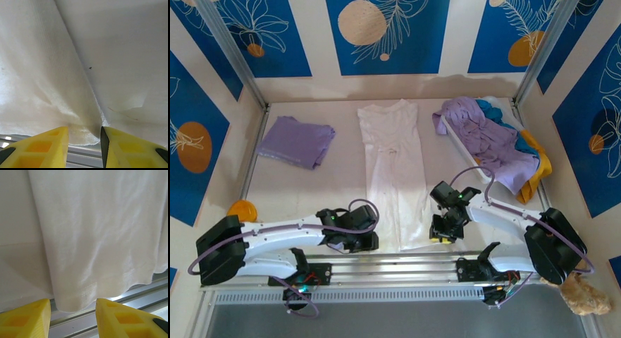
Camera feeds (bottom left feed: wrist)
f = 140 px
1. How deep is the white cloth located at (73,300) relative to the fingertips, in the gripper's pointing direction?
I'd say 2.1 cm.
